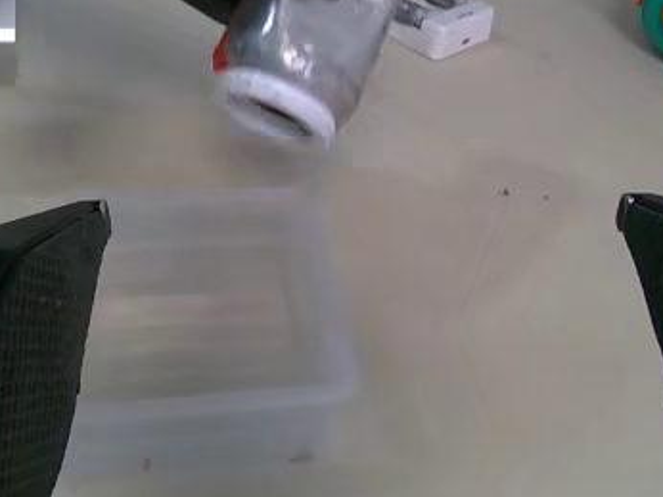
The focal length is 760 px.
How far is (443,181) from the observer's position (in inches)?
15.25

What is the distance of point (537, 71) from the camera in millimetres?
489

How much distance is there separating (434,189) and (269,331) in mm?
128

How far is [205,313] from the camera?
303 millimetres

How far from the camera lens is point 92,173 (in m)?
0.360

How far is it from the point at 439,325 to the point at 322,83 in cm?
11.4

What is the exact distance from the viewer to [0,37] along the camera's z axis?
234 millimetres

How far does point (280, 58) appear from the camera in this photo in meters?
0.247

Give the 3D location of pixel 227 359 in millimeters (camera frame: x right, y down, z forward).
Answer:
(-39, 41, 287)

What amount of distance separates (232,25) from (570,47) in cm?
33.9

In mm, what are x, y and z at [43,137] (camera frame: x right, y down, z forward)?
(-146, -56, 376)

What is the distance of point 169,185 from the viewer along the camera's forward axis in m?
0.359

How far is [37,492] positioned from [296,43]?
7.75 inches

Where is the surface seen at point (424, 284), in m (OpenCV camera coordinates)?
(0.040, 0.015, 0.329)

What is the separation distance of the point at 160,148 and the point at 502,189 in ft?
0.576

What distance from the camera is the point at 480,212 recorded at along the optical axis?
1.218 ft

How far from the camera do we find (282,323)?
0.996 ft
